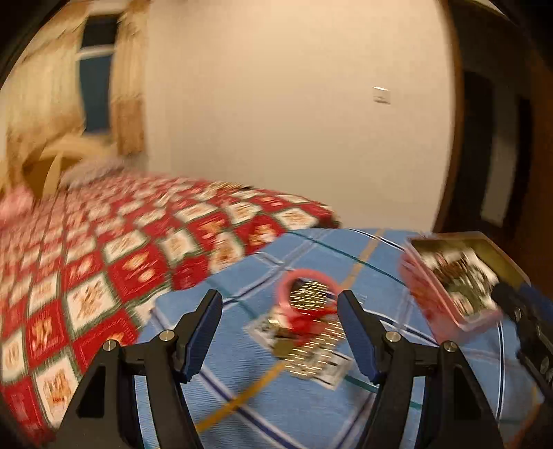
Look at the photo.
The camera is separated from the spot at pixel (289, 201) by 20.3 in.
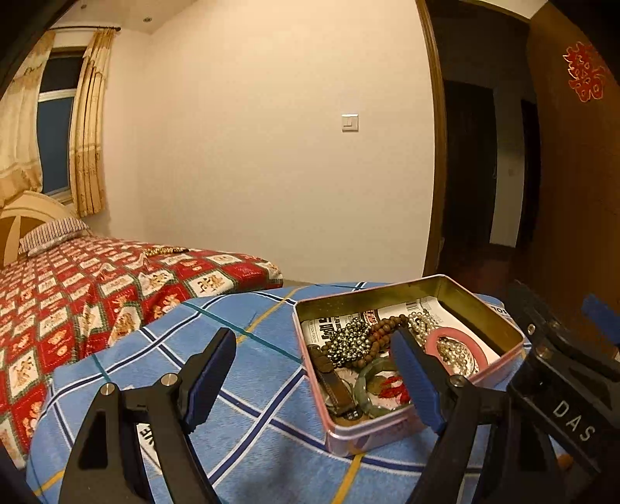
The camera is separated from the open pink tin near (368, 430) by 4.7 in.
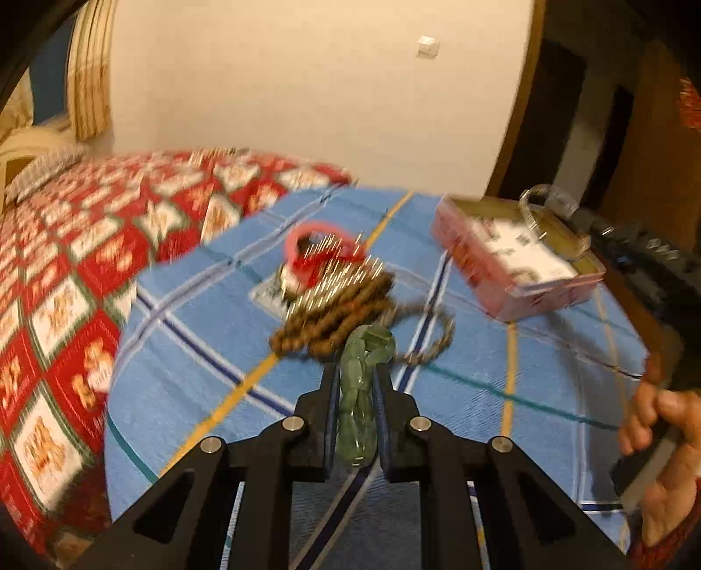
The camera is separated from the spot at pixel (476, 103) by 35.1 in.
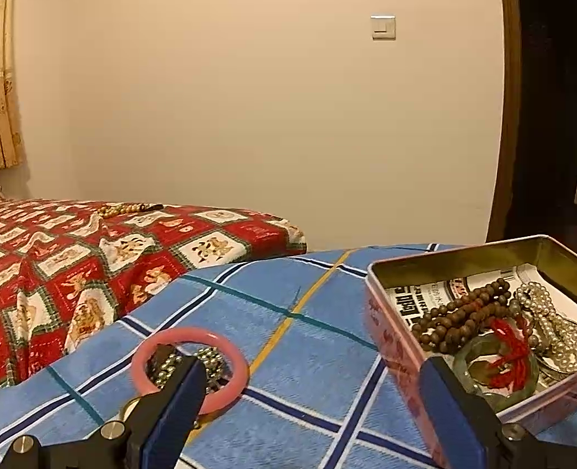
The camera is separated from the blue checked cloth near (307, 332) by 9.6 in.
